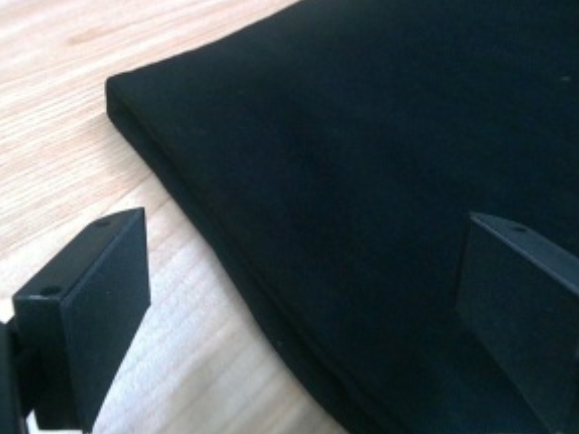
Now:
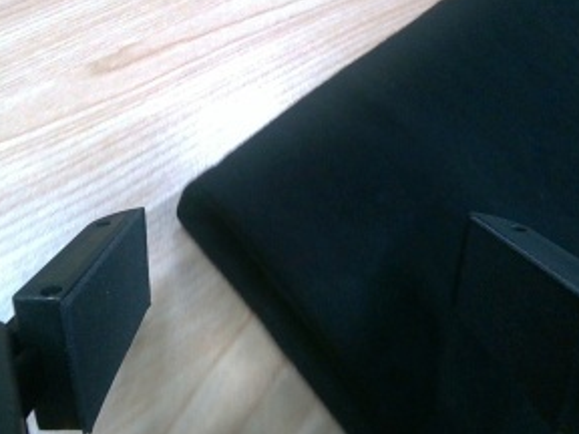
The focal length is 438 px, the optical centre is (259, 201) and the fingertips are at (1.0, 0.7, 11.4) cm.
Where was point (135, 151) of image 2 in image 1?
[89, 85]
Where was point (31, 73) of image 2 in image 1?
[29, 45]
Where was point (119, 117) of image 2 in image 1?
[82, 67]
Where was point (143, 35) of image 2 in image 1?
[107, 20]
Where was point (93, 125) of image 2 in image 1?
[63, 72]
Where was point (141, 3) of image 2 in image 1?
[110, 2]
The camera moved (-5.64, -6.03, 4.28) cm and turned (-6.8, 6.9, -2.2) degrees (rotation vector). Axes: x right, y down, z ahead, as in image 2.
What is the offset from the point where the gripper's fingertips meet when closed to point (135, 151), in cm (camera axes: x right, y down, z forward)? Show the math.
Same point in image 1: (89, 85)
Lens distortion: small
Corrected for the turn = (89, 85) rotated by (6.8, -6.9, 2.2) degrees = (22, 10)
Parallax in y = 10 − 151 = -141 px
Pixels from centre = 10 − 201 = -191 px
Depth = (focal length × move down − pixels from centre × move ahead) ÷ parallax = (438 × (-6.03) − (-191) × 4.28) ÷ (-141) = (-2641.14 − (-817.48)) ÷ (-141) = -1823.66 ÷ (-141) = 12.9 cm
Right of the camera = (x − centre x) × depth ÷ focal length = (135 − 259) × 12.9 ÷ 438 = -3.7 cm
Down from the camera = (y − centre y) × depth ÷ focal length = (151 − 201) × 12.9 ÷ 438 = -1.5 cm
Offset = (right, down, depth) − fingertips = (-3.7, -1.5, 12.9) − (1.0, 0.7, 11.4) = (-4.7, -2.2, 1.5) cm
Between the fingers? no
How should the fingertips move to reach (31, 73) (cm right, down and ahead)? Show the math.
Same point in image 1: (29, 45)
Lens distortion: small
Corrected for the turn = (29, 45) rotated by (6.8, -6.9, 2.2) degrees = (-51, -43)
Parallax in y = -43 − 73 = -116 px
Pixels from centre = -43 − 201 = -244 px
Depth = (focal length × move down − pixels from centre × move ahead) ÷ parallax = (438 × (-6.03) − (-244) × 4.28) ÷ (-116) = (-2641.14 − (-1044.32)) ÷ (-116) = -1596.82 ÷ (-116) = 13.8 cm
Right of the camera = (x − centre x) × depth ÷ focal length = (31 − 259) × 13.8 ÷ 438 = -7.2 cm
Down from the camera = (y − centre y) × depth ÷ focal length = (73 − 201) × 13.8 ÷ 438 = -4.0 cm
Offset = (right, down, depth) − fingertips = (-7.2, -4.0, 13.8) − (1.0, 0.7, 11.4) = (-8.2, -4.7, 2.4) cm
Between the fingers? no
